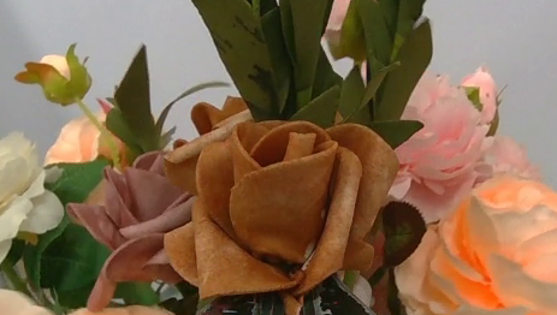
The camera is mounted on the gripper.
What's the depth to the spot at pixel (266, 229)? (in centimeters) roughly 10.2 cm
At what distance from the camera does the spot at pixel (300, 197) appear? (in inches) roughly 3.9 in
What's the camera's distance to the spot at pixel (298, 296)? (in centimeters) roughly 10.1 cm
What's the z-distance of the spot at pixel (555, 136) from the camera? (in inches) roughly 17.1 in
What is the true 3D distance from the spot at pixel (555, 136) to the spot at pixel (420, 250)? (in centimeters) roughly 33.2 cm
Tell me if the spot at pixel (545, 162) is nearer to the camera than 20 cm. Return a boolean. false
